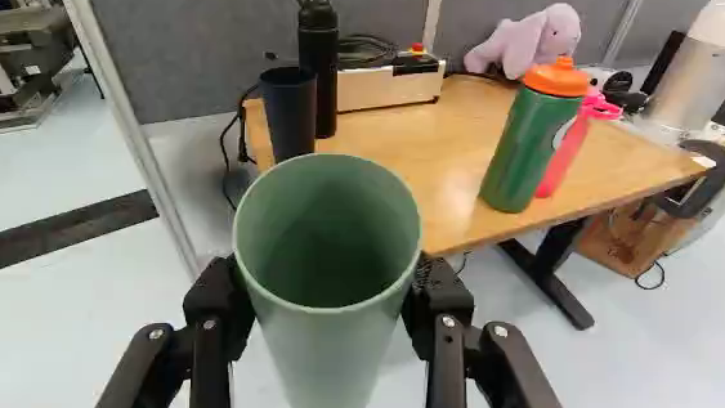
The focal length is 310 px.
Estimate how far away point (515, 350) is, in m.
0.109
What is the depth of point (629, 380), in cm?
91.1
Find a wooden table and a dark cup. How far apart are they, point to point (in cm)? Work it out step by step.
Wooden table: at (453, 143), depth ≈ 64.5 cm
Dark cup: at (289, 111), depth ≈ 46.0 cm
Offset in the image plane ≈ 32.2 cm
Depth offset = 64.5 - 46.0 = 18.5 cm
Distance = sqrt(offset in the image plane^2 + depth offset^2) = sqrt(32.2^2 + 18.5^2) = 37.1 cm
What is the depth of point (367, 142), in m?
0.644
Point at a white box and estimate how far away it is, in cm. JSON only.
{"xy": [389, 86], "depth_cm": 74.1}
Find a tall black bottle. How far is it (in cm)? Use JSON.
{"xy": [320, 59], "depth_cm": 55.8}
